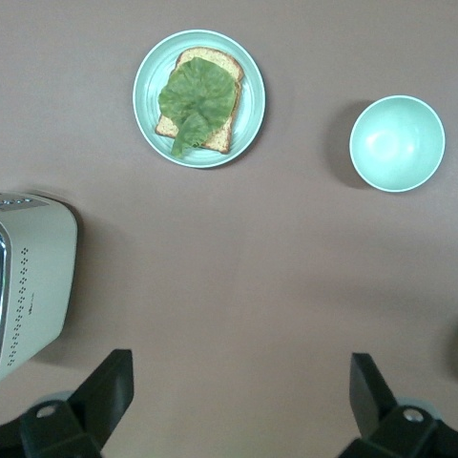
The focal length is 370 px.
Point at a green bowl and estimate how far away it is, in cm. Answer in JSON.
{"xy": [397, 142], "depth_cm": 56.5}
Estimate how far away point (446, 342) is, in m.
0.62
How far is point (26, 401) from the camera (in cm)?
66.6
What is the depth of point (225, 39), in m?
0.54
